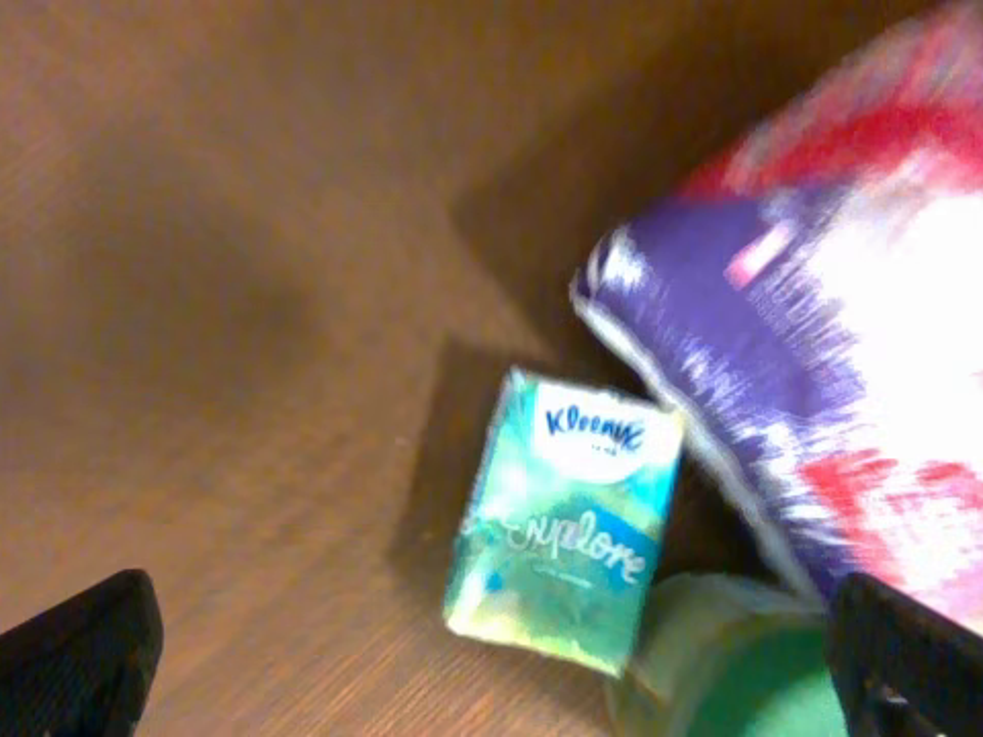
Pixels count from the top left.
hand lined up w/ the teal packet to within 1 in? (Y/N)
Answer: N
how far do I still have to push forward to be even with the teal packet
Report lengths in inches.
Answer: 2.9 in
